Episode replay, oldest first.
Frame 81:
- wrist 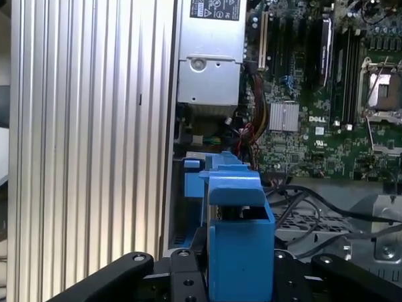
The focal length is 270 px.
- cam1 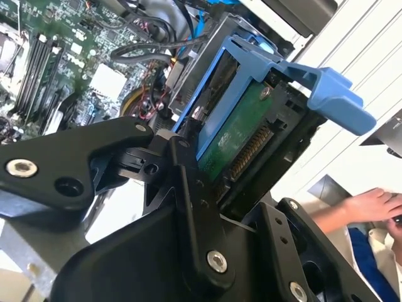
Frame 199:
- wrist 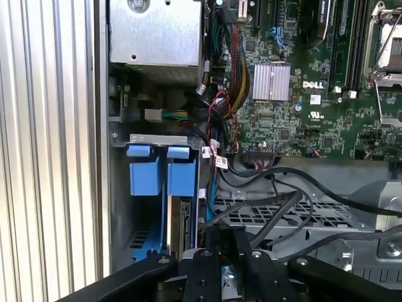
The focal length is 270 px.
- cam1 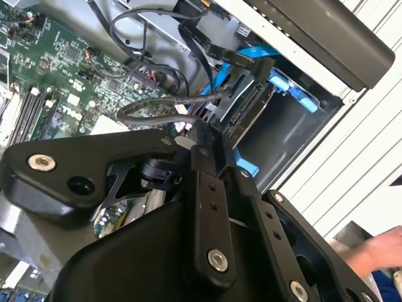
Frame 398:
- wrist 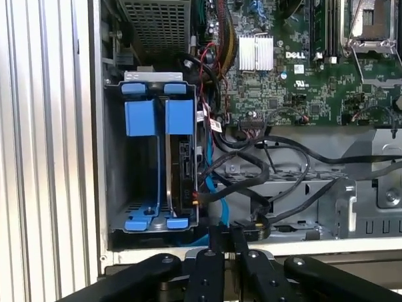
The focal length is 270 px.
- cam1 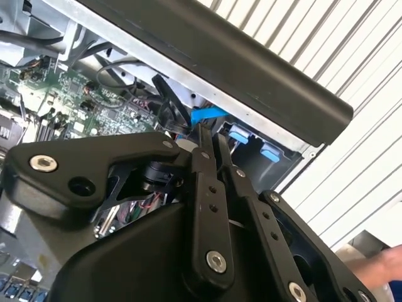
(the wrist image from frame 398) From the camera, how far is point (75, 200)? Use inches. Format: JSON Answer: {"result_in": 13.8}
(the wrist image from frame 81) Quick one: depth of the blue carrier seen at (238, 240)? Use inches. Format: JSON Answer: {"result_in": 3.7}
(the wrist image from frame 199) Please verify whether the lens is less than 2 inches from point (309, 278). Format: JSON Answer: {"result": false}
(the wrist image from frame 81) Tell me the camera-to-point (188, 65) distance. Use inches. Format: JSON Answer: {"result_in": 10.6}
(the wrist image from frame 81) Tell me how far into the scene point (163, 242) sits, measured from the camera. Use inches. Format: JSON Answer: {"result_in": 10.8}
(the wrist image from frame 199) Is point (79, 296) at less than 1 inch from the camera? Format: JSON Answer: {"result": false}
